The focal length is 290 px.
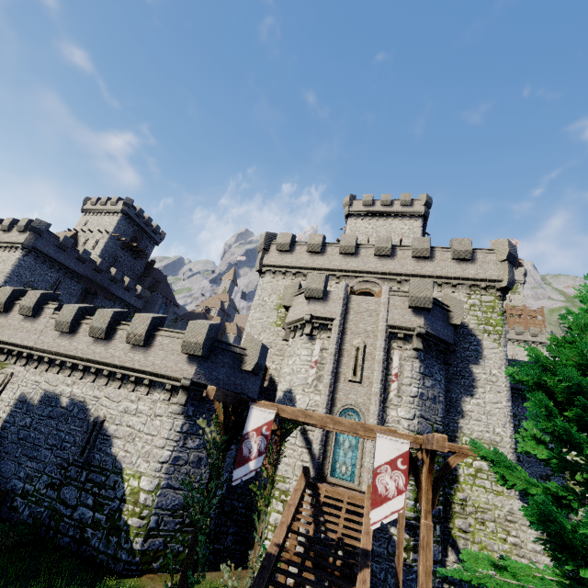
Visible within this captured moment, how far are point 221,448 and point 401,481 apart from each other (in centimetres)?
508

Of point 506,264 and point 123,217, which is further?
point 123,217

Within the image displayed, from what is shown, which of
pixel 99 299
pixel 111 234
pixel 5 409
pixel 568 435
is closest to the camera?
pixel 568 435

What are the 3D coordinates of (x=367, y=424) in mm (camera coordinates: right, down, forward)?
(2071, 3712, 8336)

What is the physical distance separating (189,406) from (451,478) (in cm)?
1604

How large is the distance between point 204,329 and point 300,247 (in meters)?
14.0

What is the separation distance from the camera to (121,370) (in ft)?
56.4

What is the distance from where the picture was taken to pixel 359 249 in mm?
25953

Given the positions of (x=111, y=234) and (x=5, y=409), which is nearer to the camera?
(x=5, y=409)

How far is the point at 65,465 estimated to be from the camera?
51.8 feet

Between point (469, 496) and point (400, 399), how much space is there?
22.1ft

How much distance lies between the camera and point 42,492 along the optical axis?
1540cm

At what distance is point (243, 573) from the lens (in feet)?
50.2

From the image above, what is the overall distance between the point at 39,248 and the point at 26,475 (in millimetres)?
31069

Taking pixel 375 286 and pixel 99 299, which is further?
pixel 99 299

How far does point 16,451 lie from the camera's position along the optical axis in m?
16.8

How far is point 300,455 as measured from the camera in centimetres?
1706

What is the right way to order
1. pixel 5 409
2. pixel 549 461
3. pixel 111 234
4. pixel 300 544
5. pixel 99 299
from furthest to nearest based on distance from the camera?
pixel 111 234 → pixel 99 299 → pixel 5 409 → pixel 300 544 → pixel 549 461

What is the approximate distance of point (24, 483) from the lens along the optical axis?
15859 millimetres

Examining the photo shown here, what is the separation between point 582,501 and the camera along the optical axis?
551 cm

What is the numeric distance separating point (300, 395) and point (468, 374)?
37.8ft

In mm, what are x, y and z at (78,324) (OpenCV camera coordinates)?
(-14221, 2032, 19406)

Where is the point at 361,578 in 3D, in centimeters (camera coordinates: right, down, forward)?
(213, 895, 926)
